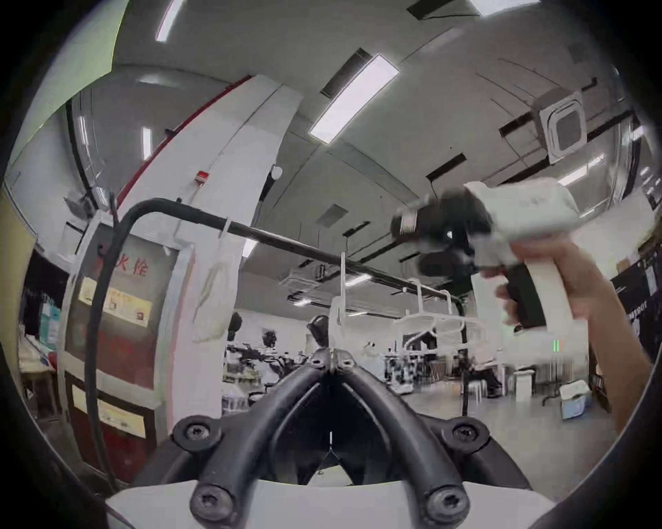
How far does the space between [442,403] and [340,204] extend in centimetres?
518.6

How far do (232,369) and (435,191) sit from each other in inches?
240.47

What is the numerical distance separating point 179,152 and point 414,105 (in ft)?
12.078

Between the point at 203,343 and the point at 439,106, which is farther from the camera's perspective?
the point at 439,106

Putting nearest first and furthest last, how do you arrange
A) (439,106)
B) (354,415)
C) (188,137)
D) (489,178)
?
(354,415) < (188,137) < (439,106) < (489,178)

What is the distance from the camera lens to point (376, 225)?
16.919ft

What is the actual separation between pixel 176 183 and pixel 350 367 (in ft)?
5.375

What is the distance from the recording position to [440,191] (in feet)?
14.143

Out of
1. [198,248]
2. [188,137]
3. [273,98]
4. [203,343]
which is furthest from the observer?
[273,98]

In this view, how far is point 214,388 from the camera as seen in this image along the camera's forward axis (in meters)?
0.867

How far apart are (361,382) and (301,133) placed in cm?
377.6

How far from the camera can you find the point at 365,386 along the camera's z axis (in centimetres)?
7.0

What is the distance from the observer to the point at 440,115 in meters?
2.635

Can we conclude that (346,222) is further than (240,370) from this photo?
Yes

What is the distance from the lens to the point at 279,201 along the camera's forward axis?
437.0 cm

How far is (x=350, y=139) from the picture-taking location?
3.360m

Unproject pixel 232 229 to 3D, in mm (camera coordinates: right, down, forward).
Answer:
(-159, -58, 289)

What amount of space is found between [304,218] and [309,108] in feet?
8.853

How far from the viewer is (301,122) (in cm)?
302.4

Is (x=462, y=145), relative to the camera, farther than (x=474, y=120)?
Yes

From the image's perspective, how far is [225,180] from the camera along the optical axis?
133.0cm

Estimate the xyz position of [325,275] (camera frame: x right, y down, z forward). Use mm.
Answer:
(-183, 318, 6393)

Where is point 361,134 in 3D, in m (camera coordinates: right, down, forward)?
(0.592, -2.545, 3.243)
